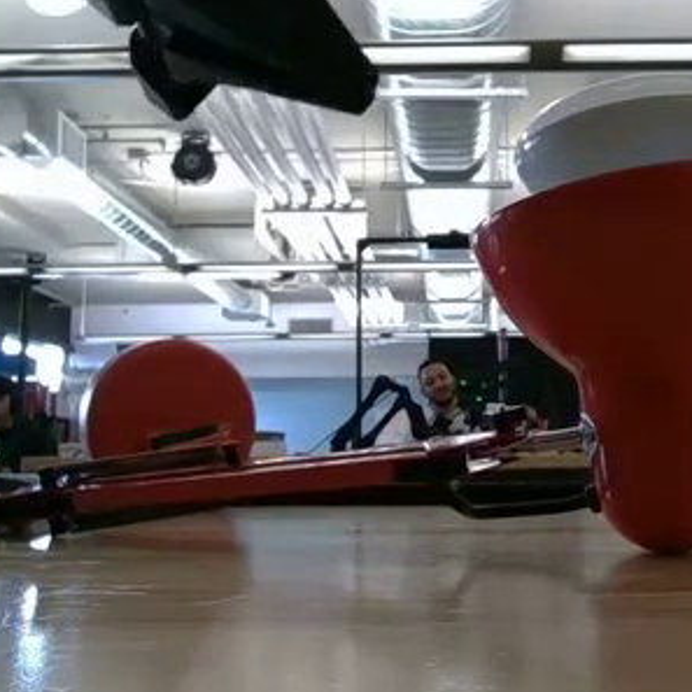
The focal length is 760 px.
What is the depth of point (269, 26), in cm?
24.9
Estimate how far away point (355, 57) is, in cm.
26.3
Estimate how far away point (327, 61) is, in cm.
25.9
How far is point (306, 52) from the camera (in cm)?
25.6
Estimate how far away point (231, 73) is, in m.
0.279
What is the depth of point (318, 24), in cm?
25.6
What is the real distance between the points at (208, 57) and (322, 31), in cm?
4.6
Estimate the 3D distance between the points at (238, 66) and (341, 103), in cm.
3.8
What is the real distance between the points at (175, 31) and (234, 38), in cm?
3.6
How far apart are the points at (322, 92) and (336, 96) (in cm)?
0.5
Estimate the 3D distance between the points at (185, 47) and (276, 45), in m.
0.044
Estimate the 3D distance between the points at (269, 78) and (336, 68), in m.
0.030
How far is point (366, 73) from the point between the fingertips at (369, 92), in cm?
1.0
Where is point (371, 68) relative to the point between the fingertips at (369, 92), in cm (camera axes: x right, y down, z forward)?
0.2, -0.5, -0.9
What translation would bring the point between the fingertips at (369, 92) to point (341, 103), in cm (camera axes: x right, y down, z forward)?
-1.1, 0.3, 0.4
